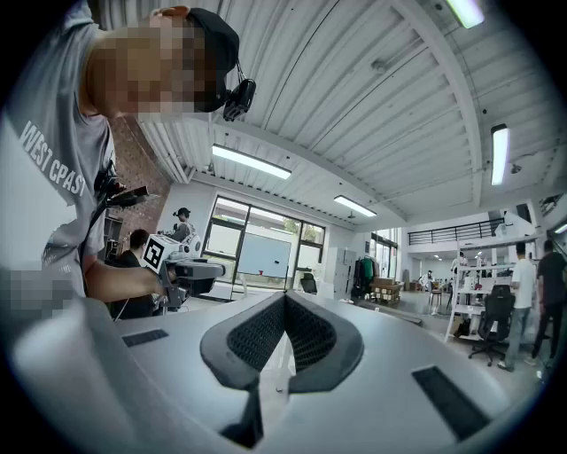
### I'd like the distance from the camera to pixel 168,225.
About 2.58m.

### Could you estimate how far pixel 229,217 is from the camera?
About 3.43m.

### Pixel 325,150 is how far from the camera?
About 1.79m.

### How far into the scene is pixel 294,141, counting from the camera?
About 1.72m.

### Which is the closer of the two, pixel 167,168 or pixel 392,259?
Pixel 167,168.

